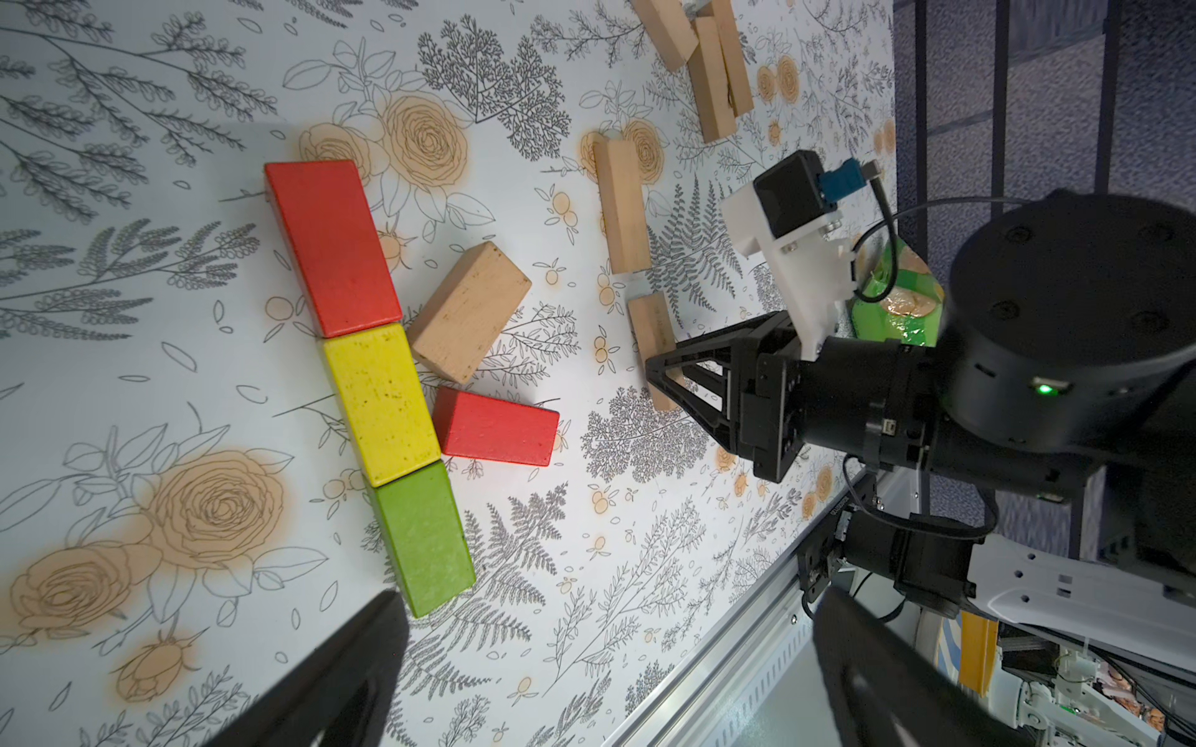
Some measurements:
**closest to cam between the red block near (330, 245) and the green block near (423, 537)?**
The nearer one is the red block.

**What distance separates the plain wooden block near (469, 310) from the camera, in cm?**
Roughly 19.2 centimetres.

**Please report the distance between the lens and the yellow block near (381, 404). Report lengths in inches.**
6.8 inches.

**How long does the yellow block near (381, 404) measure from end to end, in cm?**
About 5.8 centimetres, I think.

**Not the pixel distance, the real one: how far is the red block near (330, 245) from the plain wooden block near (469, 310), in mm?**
About 57 millimetres, straight-line.

